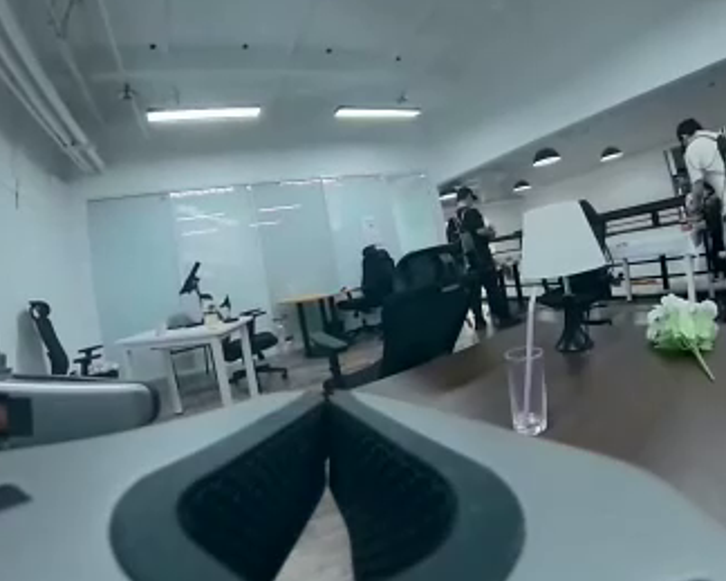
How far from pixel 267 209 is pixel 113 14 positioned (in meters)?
3.028

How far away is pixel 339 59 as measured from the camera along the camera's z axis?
3838 mm

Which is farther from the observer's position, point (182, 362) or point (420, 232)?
point (420, 232)

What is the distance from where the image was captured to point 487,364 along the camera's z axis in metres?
0.880

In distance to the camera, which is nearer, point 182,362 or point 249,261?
point 182,362

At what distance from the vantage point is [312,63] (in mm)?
3680

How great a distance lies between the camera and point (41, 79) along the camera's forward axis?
1.556m

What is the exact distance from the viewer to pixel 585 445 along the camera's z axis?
44.5 cm

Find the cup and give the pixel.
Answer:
[527, 391]

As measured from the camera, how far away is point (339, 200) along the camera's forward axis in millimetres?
4959

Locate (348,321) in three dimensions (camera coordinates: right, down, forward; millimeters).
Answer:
(-191, 420, 4529)

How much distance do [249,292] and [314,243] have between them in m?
1.155

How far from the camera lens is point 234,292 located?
4295 millimetres

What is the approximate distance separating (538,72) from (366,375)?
424.9cm

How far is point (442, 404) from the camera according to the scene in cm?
70.5

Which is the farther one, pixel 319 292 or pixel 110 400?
pixel 319 292

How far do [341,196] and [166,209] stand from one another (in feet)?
8.274

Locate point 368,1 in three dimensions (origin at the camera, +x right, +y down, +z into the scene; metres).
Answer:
(0.114, -3.097, 2.871)
